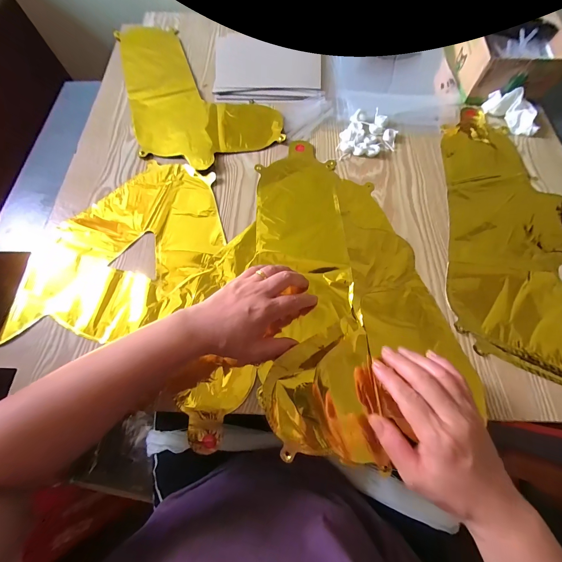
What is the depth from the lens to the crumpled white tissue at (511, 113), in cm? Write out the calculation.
Edges: (482, 110), (537, 110)
True size across the view ≈ 8.9 cm
Apparent size = 537 - 482 = 55 px
Focal length ≈ 270 px
Depth = focal length * true size / apparent size = 270 * 8.9 / 55 = 43.7 cm
